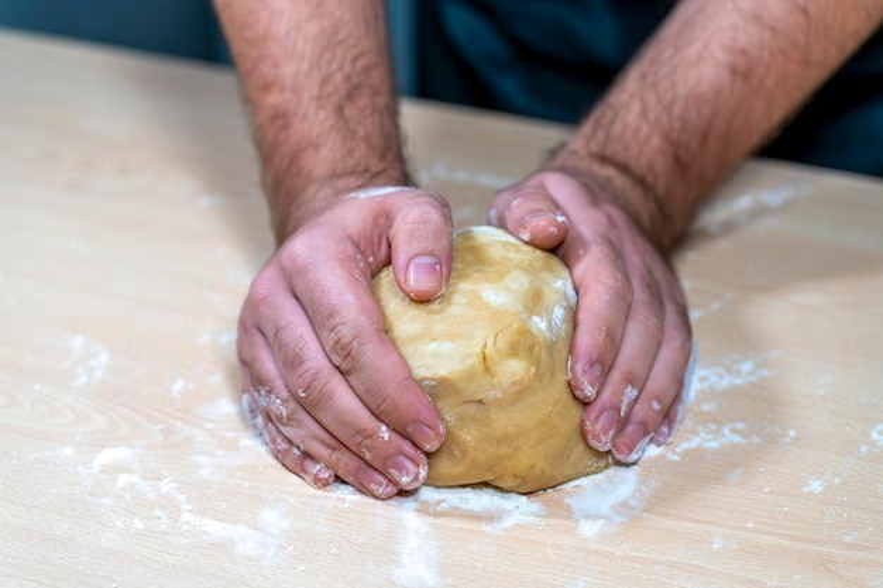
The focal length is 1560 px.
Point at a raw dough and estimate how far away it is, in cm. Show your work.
Location: (495, 365)
Endpoints: (461, 230), (529, 490)
Size in the image = sqrt((529 - 461)^2 + (490 - 230)^2) = 269 px
Real size: about 14.5 cm
Distance from the camera = focal length * real size / size in the image = 1560 * 14.5 / 269 = 84.1 cm
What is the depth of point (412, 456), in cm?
82.9
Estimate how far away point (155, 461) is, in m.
0.87
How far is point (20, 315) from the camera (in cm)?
99.1
